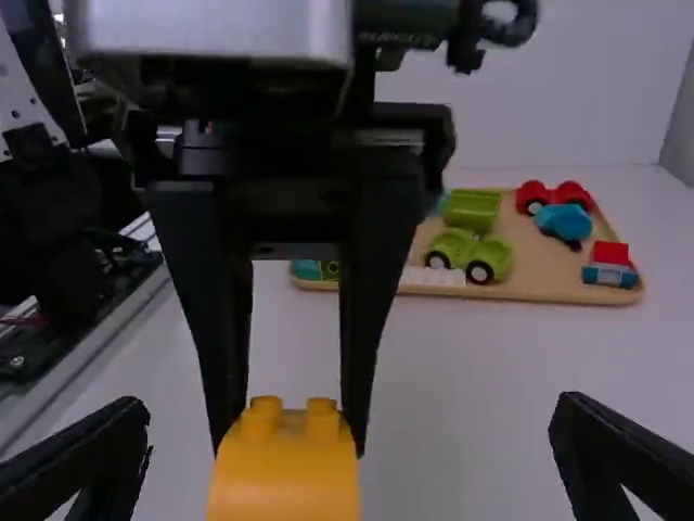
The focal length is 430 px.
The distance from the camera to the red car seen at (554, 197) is 22.5 in.
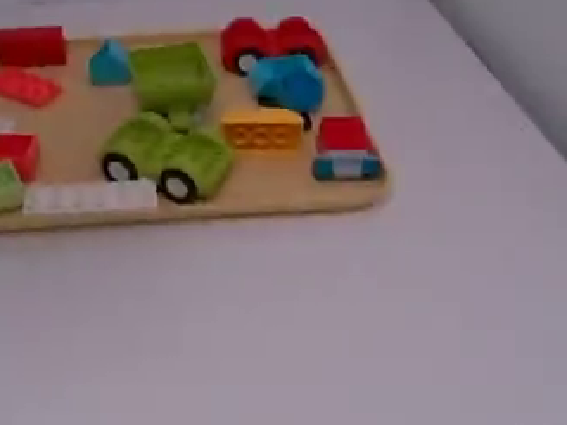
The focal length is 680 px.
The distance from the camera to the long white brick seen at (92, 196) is 18.7 in.
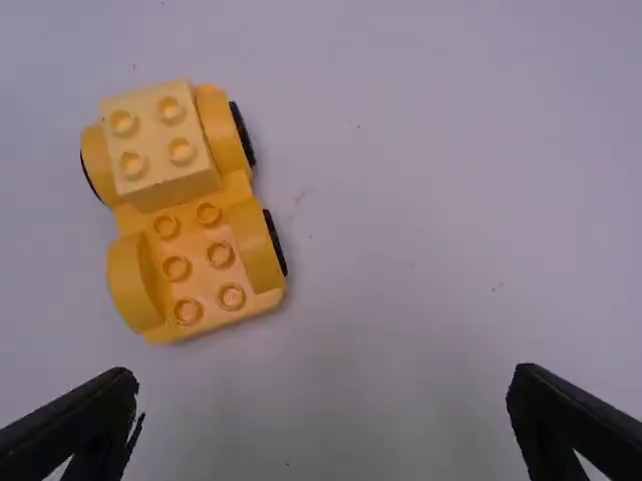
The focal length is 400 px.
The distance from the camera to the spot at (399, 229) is 6.5 in.
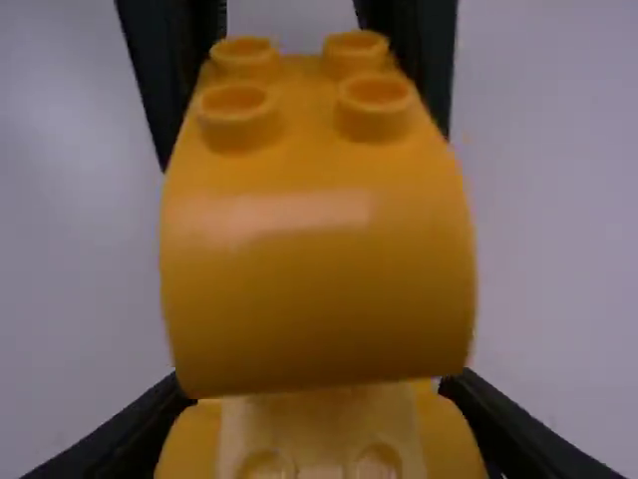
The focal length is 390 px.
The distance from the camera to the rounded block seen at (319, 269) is 1.8 in.
